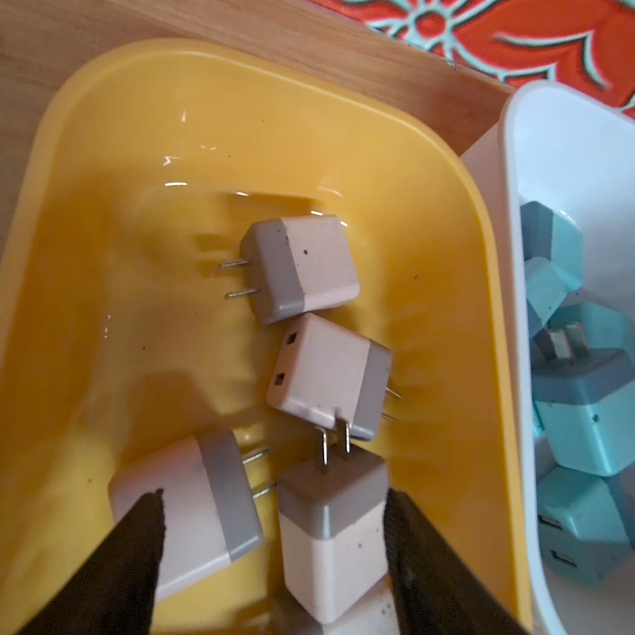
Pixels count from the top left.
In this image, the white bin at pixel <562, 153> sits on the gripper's right.
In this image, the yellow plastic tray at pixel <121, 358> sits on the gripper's left.
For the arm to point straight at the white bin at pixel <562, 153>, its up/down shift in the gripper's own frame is 2.7 inches up.
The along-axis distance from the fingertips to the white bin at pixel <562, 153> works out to 6.8 inches.
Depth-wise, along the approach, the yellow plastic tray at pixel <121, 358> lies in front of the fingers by 2.4 inches.
